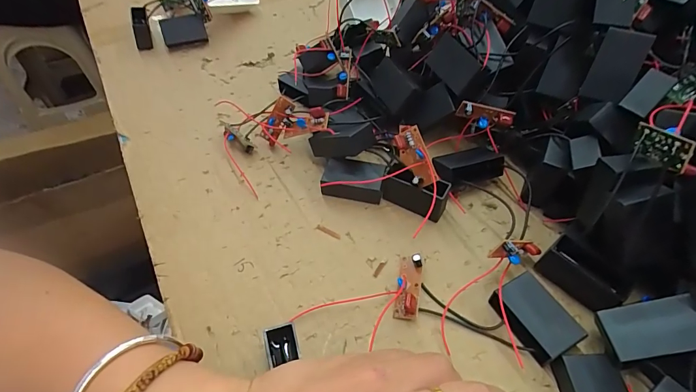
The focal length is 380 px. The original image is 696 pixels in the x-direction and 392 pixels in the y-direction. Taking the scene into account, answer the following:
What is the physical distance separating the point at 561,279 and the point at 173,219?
0.928 feet

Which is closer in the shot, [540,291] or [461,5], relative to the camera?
[540,291]

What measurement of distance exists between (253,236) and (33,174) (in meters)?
1.146

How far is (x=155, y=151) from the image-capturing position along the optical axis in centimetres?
35.0

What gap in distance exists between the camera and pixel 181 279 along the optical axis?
0.267 meters

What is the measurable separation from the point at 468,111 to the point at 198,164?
9.16 inches

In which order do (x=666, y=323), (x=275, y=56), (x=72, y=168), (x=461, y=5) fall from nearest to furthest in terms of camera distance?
(x=666, y=323), (x=461, y=5), (x=275, y=56), (x=72, y=168)

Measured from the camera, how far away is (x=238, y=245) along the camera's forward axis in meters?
0.283

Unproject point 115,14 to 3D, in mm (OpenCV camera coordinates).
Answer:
(-316, -246, 522)

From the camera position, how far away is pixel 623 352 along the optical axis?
204mm

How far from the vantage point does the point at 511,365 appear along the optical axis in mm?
226

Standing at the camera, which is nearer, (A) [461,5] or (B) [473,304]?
(B) [473,304]

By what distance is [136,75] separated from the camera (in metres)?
0.432

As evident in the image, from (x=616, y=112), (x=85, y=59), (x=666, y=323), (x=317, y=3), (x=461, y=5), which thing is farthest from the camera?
(x=85, y=59)

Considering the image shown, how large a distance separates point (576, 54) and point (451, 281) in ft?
0.663

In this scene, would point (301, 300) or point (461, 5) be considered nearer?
point (301, 300)

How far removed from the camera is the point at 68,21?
1.236 meters

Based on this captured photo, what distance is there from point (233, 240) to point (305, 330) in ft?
0.296

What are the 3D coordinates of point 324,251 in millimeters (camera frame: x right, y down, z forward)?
(-17, 40, 281)

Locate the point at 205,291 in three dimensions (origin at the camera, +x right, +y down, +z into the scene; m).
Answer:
(-0.097, 0.065, 0.261)

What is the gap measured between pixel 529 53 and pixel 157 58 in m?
0.394

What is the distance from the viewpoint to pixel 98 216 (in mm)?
1007

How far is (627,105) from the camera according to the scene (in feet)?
0.775
